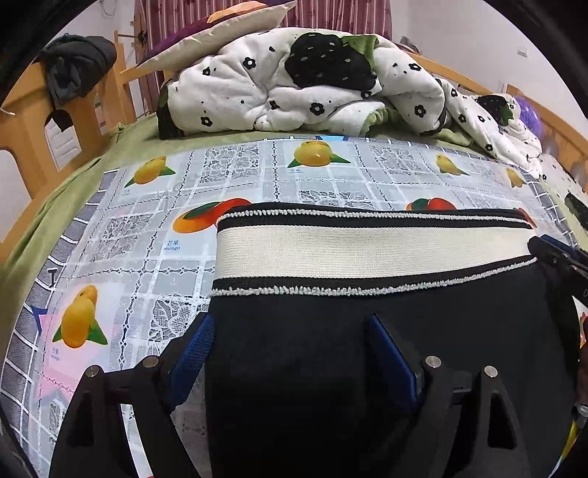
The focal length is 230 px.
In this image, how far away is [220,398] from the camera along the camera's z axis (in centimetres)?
8.0

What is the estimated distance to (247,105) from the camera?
352 mm

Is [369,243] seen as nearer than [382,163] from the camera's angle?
Yes

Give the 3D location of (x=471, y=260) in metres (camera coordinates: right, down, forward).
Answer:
(0.113, 0.003, 0.108)

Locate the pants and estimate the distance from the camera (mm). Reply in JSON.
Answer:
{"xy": [365, 352], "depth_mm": 91}

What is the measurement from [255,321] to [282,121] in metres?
0.39

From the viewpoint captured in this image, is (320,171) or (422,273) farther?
(320,171)

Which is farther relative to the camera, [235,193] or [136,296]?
[235,193]

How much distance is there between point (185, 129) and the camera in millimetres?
389

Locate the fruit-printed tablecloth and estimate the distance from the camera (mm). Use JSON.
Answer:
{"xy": [147, 228], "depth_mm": 203}

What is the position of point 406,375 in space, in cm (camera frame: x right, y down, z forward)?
(3.9, 4.0, 6.1)

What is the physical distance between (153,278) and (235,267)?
4.06 inches

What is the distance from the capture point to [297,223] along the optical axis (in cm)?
11.6

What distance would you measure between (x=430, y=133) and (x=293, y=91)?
29.3cm

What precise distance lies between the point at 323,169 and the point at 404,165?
0.13m

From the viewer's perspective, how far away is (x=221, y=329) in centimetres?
9.7

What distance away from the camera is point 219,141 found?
36.5 cm

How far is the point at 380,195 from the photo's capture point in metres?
0.24

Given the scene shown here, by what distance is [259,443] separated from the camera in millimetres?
68
